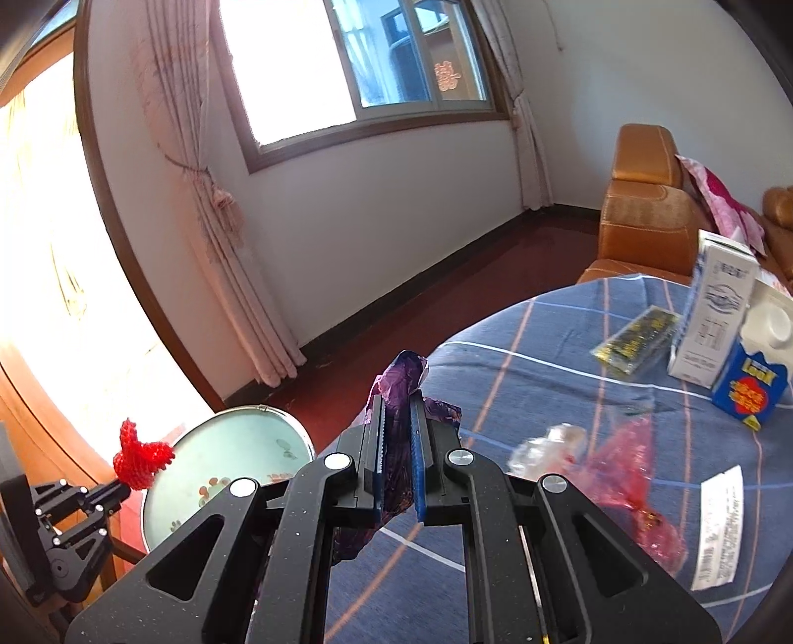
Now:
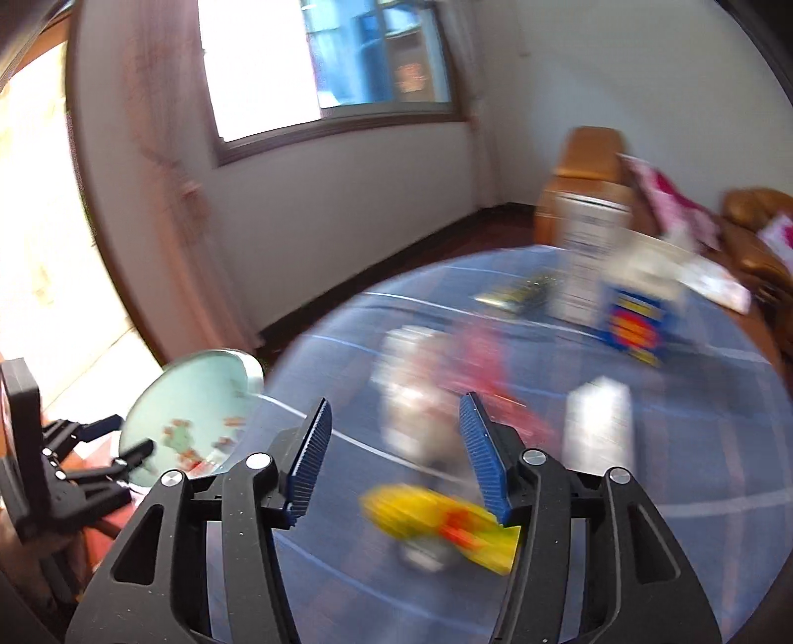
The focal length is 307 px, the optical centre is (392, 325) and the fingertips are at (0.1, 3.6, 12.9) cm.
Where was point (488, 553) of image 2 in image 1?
out of view
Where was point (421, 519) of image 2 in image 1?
out of view
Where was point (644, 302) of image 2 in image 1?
[764, 367]
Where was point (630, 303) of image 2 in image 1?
[752, 367]
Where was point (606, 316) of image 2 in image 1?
[726, 379]
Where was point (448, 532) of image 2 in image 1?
out of view
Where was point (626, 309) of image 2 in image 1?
[746, 373]
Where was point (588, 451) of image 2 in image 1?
[713, 556]
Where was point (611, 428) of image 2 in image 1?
[732, 526]
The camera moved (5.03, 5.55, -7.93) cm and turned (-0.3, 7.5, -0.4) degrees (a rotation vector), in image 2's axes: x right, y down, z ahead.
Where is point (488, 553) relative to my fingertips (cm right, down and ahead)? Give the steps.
In image 1: out of view, so can't triangulate
Depth ≈ 11.7 cm
Right of the camera ≈ 4.9 cm
Down from the camera ≈ 11.5 cm
Offset = (right, down, depth) − fingertips = (4.9, 11.5, 11.7) − (0.1, 3.6, 12.9) = (4.8, 7.9, -1.2) cm
Between the fingers? no
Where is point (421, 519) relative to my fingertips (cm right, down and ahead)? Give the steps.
In image 1: out of view, so can't triangulate
Depth ≈ 14.3 cm
Right of the camera ≈ 1.6 cm
Down from the camera ≈ 10.7 cm
Offset = (right, down, depth) − fingertips = (1.6, 10.7, 14.3) − (0.1, 3.6, 12.9) = (1.5, 7.1, 1.4) cm
Between the fingers? no
